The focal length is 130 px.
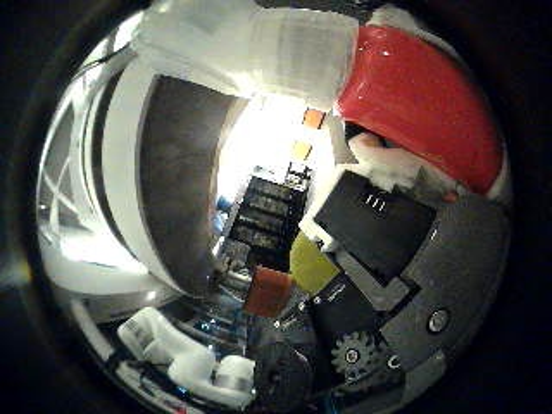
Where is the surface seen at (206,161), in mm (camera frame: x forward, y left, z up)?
(2027, 1190, 739)

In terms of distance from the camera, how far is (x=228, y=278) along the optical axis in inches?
168.35

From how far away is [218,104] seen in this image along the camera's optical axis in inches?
63.67

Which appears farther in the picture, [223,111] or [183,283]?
[183,283]

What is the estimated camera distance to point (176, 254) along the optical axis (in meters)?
1.976

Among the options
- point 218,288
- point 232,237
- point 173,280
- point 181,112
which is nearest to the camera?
point 181,112

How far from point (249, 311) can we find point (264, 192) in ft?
9.701

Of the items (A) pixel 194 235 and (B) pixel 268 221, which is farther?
(B) pixel 268 221

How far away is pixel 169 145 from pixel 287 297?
320.3cm

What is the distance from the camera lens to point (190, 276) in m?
2.581

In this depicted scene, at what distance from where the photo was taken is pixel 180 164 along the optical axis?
1.507m

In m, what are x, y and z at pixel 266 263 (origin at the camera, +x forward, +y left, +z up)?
(3.219, 0.237, -1.517)

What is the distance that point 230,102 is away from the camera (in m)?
1.843

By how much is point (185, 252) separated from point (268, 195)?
96.40 inches

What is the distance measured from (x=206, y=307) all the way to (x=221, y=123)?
6422 millimetres

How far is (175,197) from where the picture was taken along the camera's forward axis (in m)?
1.626

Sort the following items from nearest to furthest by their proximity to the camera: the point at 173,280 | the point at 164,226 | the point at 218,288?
the point at 164,226 → the point at 173,280 → the point at 218,288

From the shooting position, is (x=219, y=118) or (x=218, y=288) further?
(x=218, y=288)

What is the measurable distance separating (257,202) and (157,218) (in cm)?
249.1

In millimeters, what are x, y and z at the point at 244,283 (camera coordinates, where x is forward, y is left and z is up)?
(4311, 1162, -2924)

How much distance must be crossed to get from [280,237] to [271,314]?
192.4 cm

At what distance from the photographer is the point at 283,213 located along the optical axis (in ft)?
11.874

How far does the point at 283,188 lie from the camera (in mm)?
3640
